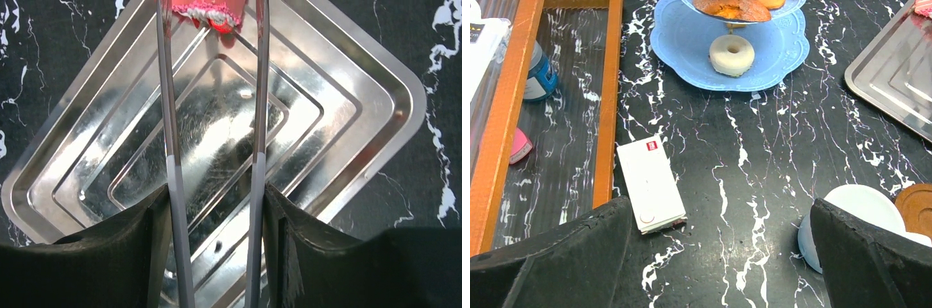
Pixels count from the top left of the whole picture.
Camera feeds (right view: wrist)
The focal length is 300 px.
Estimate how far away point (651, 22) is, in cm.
51.2
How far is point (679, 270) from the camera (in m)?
0.347
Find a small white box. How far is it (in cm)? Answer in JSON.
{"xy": [650, 183], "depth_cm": 35.2}
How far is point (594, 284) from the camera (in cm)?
10.5
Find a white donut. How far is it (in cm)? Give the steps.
Location: (731, 54)
Edges: (709, 48), (753, 61)
Size in pixels = √((753 − 709)² + (61 − 48)²) = 46 px
Physical size ≈ 7.0 cm
Depth = focal length × physical size ÷ size in pixels = 300 × 7.0 ÷ 46 = 45.7 cm
